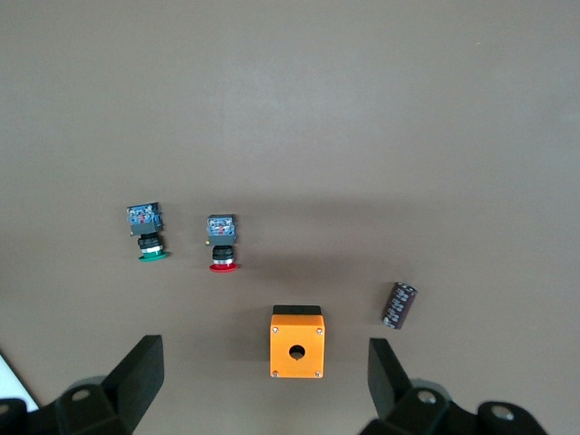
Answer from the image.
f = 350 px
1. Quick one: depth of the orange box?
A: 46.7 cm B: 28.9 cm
A
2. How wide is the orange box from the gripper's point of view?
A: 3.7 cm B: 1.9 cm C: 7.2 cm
C
